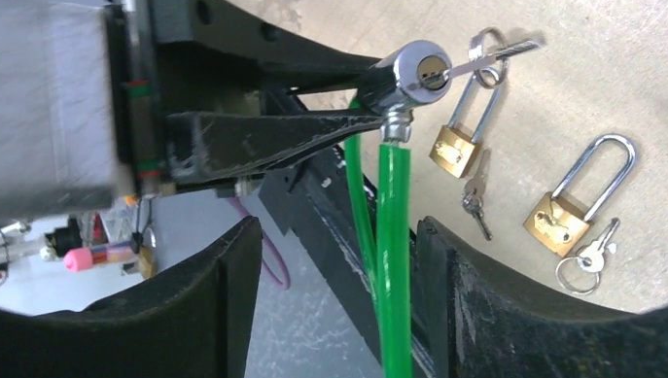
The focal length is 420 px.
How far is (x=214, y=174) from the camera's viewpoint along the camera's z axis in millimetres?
137

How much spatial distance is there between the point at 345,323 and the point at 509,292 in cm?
33.8

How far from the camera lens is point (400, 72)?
0.137 metres

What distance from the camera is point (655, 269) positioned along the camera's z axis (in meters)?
0.213

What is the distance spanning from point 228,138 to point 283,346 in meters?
0.403

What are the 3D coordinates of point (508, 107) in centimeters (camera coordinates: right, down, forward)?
(11.0, -5.2, 26.4)

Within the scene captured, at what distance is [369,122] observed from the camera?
0.187 meters

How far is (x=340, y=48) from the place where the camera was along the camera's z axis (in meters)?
0.375

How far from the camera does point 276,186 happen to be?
46.3 cm

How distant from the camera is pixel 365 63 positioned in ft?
0.614

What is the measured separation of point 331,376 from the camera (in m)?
0.427

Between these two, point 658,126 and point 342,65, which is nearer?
point 342,65

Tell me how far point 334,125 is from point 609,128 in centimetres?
15.5

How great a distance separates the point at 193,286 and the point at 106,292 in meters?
2.970

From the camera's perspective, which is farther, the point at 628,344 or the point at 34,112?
the point at 34,112

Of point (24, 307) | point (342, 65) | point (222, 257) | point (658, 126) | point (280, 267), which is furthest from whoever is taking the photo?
point (24, 307)

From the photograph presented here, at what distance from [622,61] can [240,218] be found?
0.436 metres

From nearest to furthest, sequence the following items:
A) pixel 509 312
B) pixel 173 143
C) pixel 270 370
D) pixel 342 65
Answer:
pixel 509 312 < pixel 173 143 < pixel 342 65 < pixel 270 370

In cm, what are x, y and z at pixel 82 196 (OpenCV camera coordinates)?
(-4.8, 0.1, 8.0)

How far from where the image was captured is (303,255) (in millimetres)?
440

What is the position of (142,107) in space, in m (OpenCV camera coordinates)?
(-0.059, -0.025, 0.131)
